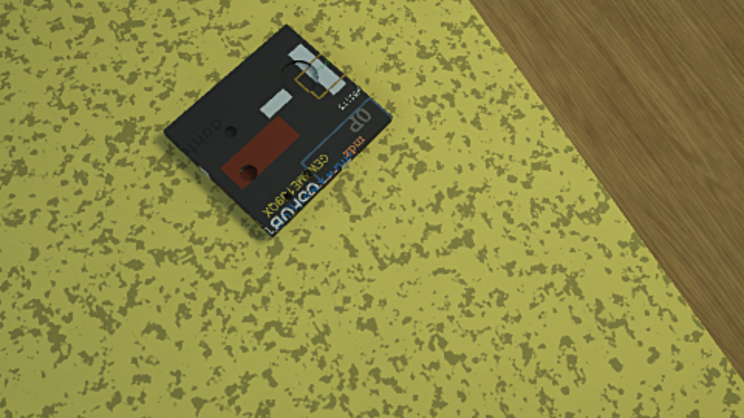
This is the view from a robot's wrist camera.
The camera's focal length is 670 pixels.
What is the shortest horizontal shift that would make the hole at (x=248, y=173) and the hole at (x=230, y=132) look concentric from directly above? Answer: roughly 1.1 inches
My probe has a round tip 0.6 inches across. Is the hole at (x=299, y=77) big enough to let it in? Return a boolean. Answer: true
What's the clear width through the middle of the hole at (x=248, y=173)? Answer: roughly 0.4 inches
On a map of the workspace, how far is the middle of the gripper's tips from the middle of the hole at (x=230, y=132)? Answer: roughly 7.2 inches
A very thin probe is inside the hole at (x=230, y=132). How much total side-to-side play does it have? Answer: roughly 0.3 inches
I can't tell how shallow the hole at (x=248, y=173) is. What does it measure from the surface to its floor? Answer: roughly 0.2 inches
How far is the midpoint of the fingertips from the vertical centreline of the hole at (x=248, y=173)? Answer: roughly 6.1 inches
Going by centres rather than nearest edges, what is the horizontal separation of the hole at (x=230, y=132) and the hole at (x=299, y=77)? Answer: roughly 2.2 inches
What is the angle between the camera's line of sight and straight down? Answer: roughly 17 deg
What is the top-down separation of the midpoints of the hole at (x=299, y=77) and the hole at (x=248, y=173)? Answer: roughly 2.8 inches
